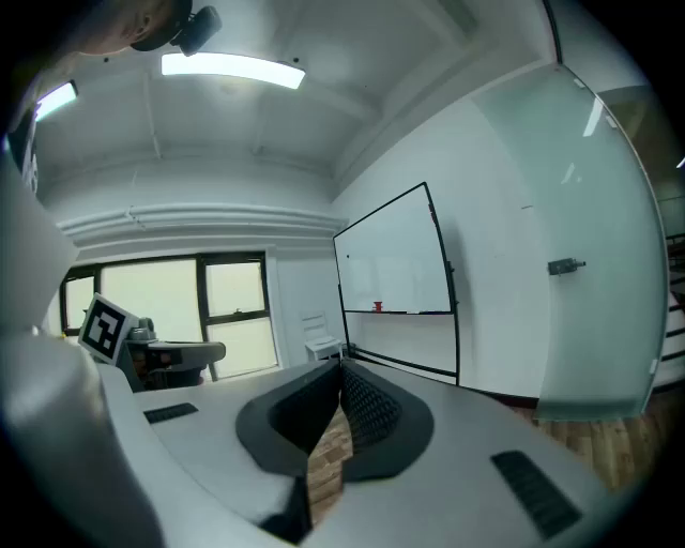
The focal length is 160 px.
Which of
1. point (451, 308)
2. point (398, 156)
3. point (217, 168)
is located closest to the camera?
point (451, 308)

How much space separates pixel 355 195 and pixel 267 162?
1.519 metres

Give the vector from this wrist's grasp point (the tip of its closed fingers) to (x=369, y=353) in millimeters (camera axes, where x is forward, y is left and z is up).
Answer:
(1486, -299, -766)

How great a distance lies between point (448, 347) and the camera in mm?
1166

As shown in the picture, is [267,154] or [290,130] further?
[267,154]

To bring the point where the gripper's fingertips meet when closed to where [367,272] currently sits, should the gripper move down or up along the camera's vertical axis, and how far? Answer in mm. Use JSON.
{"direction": "up", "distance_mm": 84}

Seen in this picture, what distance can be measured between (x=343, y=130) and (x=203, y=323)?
3.356 metres

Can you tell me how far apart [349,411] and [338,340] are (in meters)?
2.080

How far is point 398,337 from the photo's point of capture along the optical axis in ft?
5.333

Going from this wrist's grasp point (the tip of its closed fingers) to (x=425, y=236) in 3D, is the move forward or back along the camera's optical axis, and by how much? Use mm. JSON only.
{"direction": "forward", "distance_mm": 920}

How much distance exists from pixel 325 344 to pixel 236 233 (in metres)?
1.841

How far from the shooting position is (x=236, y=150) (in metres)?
1.846

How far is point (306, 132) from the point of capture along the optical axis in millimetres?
1888

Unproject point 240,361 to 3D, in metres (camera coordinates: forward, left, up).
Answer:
(1.906, 1.428, -1.203)

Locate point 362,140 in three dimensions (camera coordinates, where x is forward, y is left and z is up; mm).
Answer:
(2003, -304, 2019)

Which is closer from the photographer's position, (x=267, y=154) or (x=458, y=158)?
(x=458, y=158)

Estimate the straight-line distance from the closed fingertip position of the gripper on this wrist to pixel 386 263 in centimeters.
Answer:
128.6

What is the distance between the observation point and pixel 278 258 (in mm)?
2148

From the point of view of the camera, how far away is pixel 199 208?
1.235 metres

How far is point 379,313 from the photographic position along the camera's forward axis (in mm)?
1428

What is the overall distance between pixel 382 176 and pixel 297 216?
1.119m

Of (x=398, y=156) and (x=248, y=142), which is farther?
(x=248, y=142)

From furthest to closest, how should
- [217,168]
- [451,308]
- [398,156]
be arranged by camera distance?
[217,168] → [398,156] → [451,308]

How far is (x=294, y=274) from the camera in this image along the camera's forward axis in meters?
2.238

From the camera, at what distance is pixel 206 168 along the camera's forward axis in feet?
5.250

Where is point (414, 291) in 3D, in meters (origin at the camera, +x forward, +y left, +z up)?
(1.123, -0.531, -0.117)

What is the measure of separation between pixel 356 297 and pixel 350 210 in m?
1.259
